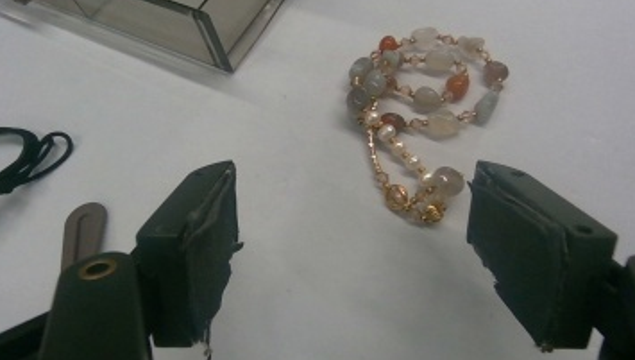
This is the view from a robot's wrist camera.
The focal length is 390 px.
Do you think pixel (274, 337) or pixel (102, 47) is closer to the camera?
Pixel (274, 337)

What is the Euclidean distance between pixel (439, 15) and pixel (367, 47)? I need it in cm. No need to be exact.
4 centimeters

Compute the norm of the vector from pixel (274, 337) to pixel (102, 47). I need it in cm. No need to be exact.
14 centimeters

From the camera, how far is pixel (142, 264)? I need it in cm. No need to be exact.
6 centimeters

